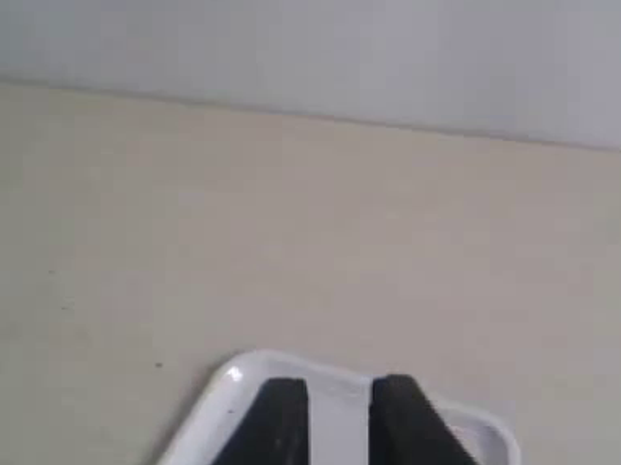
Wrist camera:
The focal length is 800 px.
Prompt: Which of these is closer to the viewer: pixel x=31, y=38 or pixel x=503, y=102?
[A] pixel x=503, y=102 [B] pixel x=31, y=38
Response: A

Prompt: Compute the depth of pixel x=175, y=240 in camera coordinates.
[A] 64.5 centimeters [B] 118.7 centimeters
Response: A

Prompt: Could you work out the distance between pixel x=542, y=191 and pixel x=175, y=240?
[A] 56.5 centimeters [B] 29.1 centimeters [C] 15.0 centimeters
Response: B

